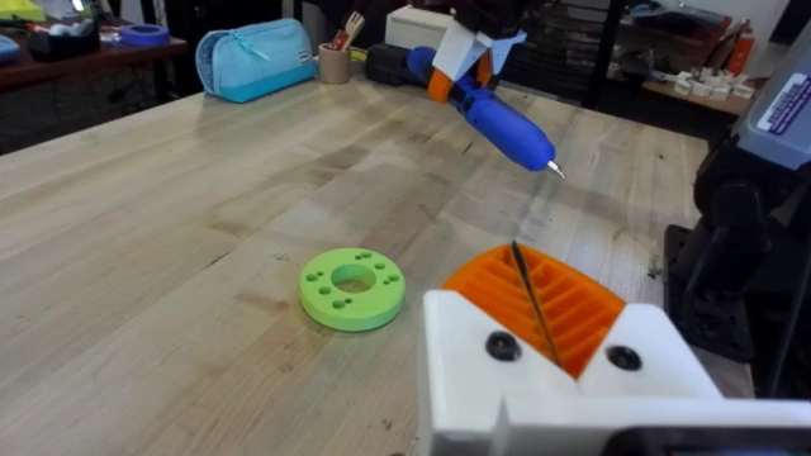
- width across the lime-green disc at (350, 310) (cm): 9
- the lime-green disc at (350, 310) depth estimate (cm): 37
